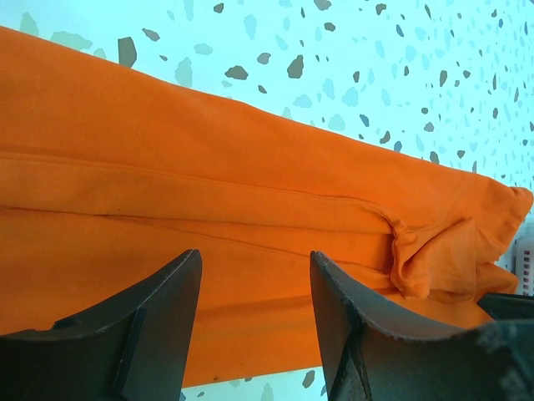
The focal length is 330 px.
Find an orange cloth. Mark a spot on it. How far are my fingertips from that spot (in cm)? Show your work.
Where the fingertips would meet: pixel (254, 257), depth ~ 14.8 cm
Orange cloth: pixel (130, 169), depth ~ 19.8 cm
Ahead = object depth - fingertip depth = 19.8 - 14.8 = 5.0 cm
Right of the fingertips ~ -7.9 cm
Down from the fingertips ~ -4.5 cm
Total distance = sqrt(ahead**2 + right**2 + down**2) = sqrt(5.0**2 + (-7.9)**2 + (-4.5)**2) = 10.4 cm
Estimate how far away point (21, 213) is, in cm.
17.2
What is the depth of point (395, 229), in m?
0.33
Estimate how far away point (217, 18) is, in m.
0.24
